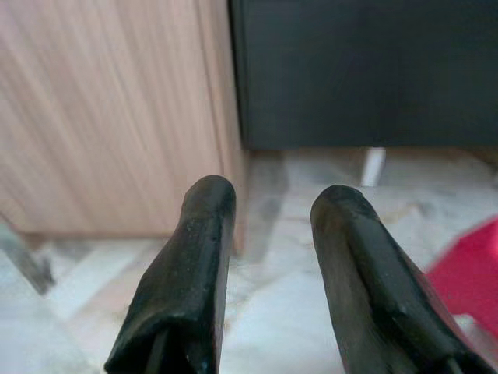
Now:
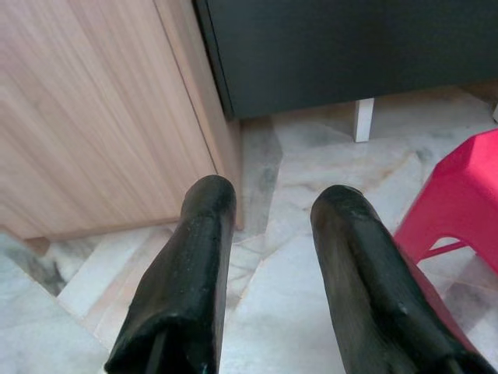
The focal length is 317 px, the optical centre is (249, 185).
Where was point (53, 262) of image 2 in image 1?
[44, 259]
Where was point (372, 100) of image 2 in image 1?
[383, 149]
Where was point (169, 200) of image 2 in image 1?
[174, 216]
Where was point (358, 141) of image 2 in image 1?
[364, 185]
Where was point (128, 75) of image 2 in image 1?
[162, 92]
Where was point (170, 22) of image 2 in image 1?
[213, 51]
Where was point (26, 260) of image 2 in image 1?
[18, 254]
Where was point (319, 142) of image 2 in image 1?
[326, 180]
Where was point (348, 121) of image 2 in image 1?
[356, 166]
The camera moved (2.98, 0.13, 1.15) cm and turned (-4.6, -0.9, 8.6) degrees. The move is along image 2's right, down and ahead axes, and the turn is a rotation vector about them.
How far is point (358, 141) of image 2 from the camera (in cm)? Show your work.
Match in image 1: (364, 185)
Lens distortion: small
Corrected for the turn = (364, 185) rotated by (4.6, 0.9, -8.6) degrees = (367, 142)
Disparity in x = 367 − 358 = 9 px, too small to triangulate
Estimated depth ≈ 93.4 cm
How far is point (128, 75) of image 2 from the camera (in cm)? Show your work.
Match in image 1: (162, 92)
Lens distortion: small
Corrected for the turn = (162, 92) rotated by (4.6, 0.9, -8.6) degrees = (150, 78)
Disparity in x = 150 − 128 = 22 px
Pixels from centre = 150 − 249 = -99 px
Depth = (focal length × move right − pixels from centre × move ahead) ÷ disparity = (317 × 2.98 − (-99) × 1.15) ÷ 22 = (944.66 − (-113.85)) ÷ 22 = 1058.51 ÷ 22 = 48.1 cm
